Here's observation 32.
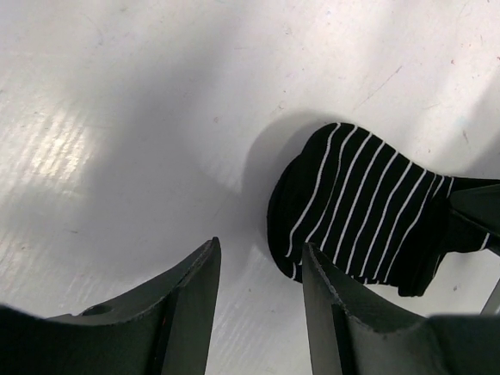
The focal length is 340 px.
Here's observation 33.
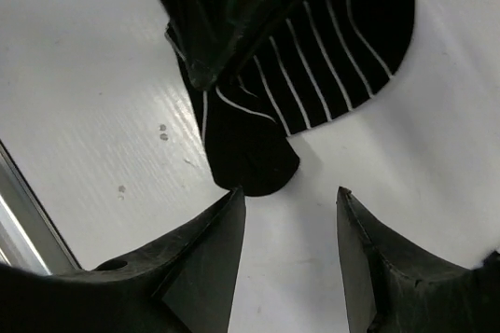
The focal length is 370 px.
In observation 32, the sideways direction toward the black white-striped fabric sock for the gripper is right.
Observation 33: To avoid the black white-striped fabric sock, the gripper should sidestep left.
